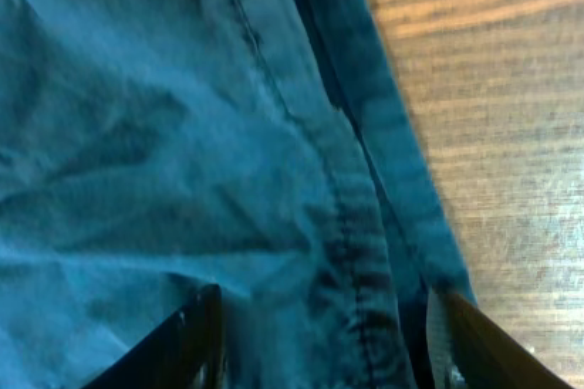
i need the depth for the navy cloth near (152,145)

approx. 12 centimeters

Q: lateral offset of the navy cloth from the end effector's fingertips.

5 centimeters to the left

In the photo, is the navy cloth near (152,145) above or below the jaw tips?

above

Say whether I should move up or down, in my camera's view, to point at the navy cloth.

up

